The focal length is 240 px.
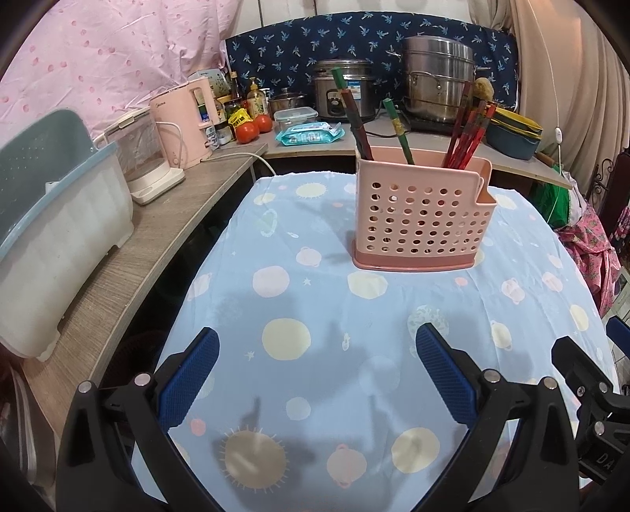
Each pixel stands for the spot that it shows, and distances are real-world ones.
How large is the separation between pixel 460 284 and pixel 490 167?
0.164 meters

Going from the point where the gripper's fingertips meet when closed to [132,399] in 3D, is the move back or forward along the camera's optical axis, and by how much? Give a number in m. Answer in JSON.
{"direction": "back", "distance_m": 0.082}

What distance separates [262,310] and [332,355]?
3.94 inches

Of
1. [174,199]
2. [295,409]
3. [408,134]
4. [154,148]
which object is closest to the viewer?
[295,409]

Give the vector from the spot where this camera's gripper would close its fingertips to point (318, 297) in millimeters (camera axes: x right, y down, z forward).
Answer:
(4, 16, 155)

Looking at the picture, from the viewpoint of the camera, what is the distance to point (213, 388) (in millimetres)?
211

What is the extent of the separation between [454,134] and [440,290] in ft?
0.650

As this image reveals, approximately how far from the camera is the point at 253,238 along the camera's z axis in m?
0.378

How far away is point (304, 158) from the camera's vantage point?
65.8 cm

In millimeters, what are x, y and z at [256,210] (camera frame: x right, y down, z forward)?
(-109, -84, 435)

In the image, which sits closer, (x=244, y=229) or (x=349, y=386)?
(x=349, y=386)

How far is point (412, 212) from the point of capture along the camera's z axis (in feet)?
0.827

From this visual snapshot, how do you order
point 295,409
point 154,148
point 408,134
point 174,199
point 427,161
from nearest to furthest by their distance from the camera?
1. point 295,409
2. point 427,161
3. point 174,199
4. point 154,148
5. point 408,134

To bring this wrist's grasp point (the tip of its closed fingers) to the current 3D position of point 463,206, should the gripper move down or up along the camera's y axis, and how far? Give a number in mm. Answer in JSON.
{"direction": "up", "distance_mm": 92}

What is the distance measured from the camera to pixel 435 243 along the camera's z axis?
27.6cm

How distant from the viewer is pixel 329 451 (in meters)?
0.163

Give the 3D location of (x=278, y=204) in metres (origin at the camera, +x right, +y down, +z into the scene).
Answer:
(-0.068, -0.095, 0.439)

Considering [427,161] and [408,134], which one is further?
[408,134]

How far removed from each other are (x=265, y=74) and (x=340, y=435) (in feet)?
4.470

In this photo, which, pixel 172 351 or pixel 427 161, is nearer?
pixel 172 351

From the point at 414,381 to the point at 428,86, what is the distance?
83.7 cm

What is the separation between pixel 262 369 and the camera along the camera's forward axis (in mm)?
228

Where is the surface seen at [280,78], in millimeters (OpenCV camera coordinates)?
(-174, -890, 970)

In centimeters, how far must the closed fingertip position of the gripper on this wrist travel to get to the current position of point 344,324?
13.8

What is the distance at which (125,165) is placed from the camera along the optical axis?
517 mm

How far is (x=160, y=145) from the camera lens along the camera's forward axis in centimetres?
52.3

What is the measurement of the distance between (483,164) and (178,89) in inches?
27.30
